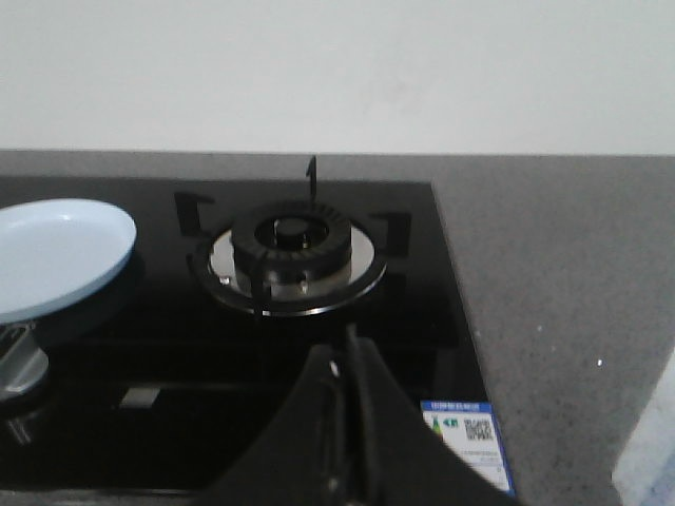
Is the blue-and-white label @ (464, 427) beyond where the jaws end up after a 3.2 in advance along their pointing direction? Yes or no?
Yes.
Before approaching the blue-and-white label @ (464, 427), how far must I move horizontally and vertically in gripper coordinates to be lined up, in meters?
It's 0.078 m to the right and 0.155 m down.
